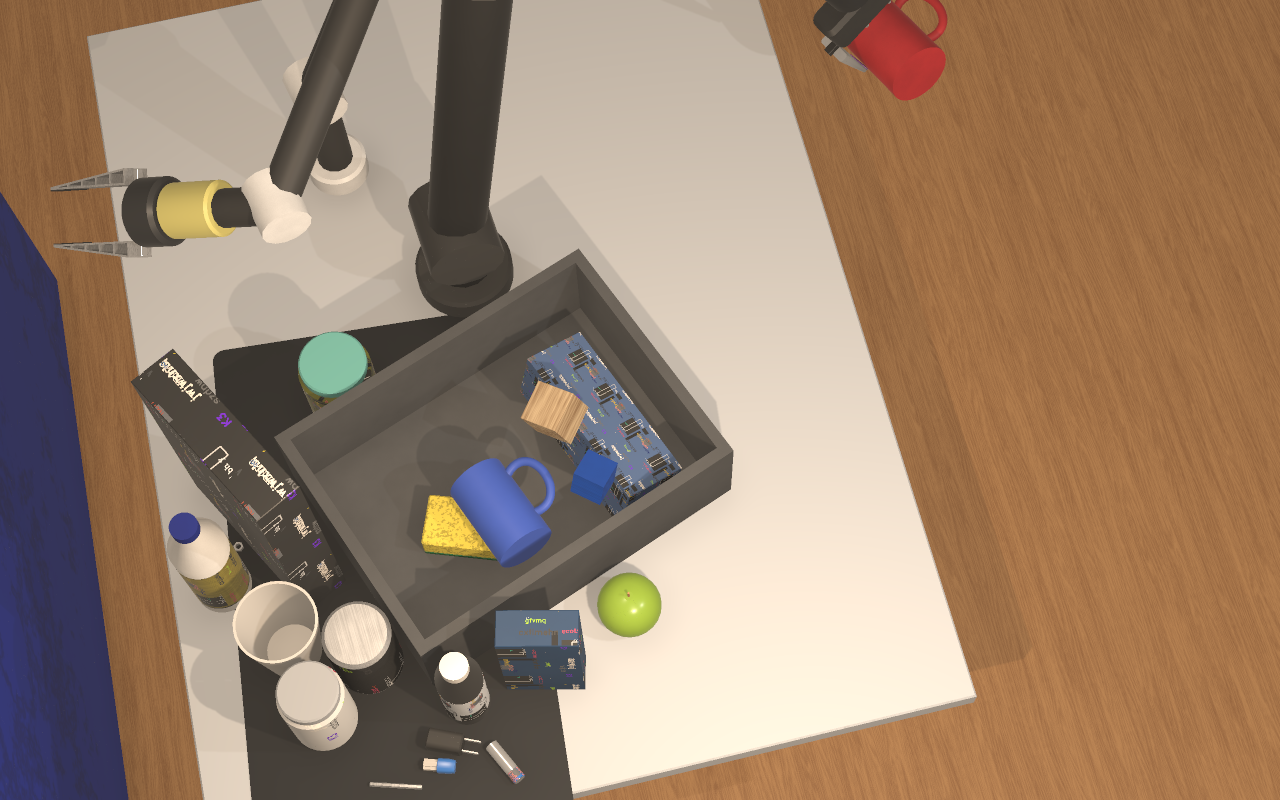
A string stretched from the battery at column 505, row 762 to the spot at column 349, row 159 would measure 75 centimeters.
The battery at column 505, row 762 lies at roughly 213 centimeters from the camera.
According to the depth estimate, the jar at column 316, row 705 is 205 centimeters from the camera.
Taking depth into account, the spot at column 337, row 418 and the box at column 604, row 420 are 29 centimeters apart.
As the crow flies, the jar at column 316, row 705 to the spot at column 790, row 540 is 56 centimeters.
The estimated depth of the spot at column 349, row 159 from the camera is 239 centimeters.
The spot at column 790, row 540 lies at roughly 224 centimeters from the camera.
